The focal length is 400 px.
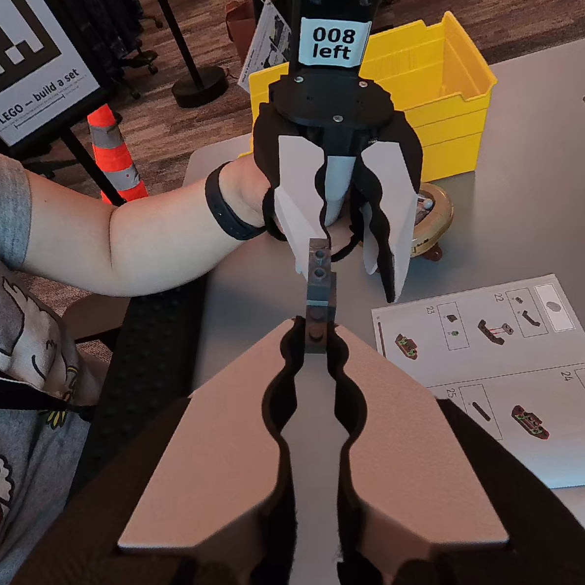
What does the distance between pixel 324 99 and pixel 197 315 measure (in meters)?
0.28

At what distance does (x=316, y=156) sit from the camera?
0.23m

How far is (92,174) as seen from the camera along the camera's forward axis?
0.92 metres

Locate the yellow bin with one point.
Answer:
(437, 98)

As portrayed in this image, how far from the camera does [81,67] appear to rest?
2.670 feet

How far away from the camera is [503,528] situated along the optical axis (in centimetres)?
5.7

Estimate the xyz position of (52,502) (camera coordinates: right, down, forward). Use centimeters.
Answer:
(-22.3, 20.1, 36.1)

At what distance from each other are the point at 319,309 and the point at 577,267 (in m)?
0.34

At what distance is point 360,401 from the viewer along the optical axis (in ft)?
0.30

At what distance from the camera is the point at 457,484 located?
0.218 feet

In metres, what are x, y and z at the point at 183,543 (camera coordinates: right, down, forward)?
(-0.017, 0.041, 0.060)

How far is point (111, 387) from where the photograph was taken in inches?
16.31

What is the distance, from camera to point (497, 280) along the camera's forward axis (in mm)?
379
